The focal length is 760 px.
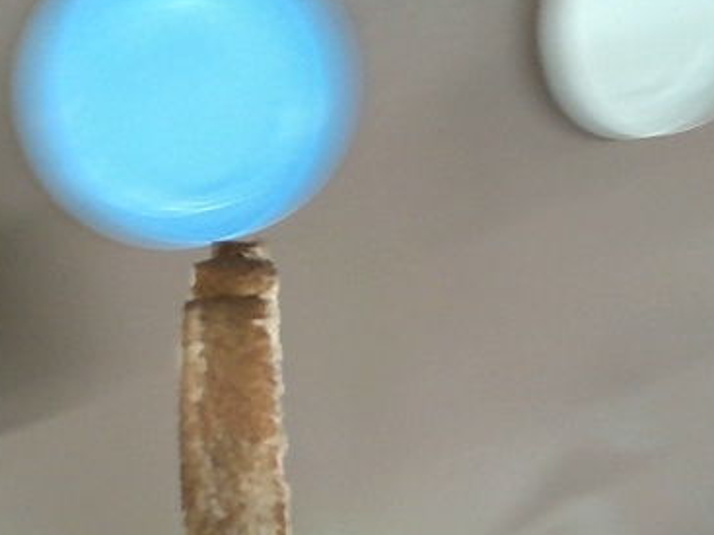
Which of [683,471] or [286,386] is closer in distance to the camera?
[286,386]

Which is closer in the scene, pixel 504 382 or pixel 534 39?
pixel 534 39

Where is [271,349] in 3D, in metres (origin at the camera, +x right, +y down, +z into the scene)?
(-0.016, 0.016, 0.143)

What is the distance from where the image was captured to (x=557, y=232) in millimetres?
659

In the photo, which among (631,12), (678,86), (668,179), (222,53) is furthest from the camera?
(668,179)

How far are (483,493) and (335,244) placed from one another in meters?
0.327

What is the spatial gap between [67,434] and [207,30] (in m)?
0.323

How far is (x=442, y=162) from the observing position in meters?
0.596

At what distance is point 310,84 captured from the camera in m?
0.524

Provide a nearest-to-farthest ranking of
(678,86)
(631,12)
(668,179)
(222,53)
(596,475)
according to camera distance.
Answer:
1. (222,53)
2. (631,12)
3. (678,86)
4. (668,179)
5. (596,475)

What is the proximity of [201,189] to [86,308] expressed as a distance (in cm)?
12.3

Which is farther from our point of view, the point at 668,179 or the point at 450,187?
the point at 668,179

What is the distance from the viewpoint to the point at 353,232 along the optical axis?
0.591 meters

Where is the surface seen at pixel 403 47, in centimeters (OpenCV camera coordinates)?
(3.2, -15.6, 55.0)

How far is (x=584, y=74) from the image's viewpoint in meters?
0.592

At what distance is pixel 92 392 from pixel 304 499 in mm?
225

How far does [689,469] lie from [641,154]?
0.393 metres

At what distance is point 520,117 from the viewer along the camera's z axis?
60.4cm

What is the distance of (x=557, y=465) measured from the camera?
0.773 metres

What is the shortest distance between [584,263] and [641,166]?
0.094m

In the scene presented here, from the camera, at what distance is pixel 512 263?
2.151 feet

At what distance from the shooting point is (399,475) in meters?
0.706

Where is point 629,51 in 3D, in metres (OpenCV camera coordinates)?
(0.207, -0.164, 0.599)
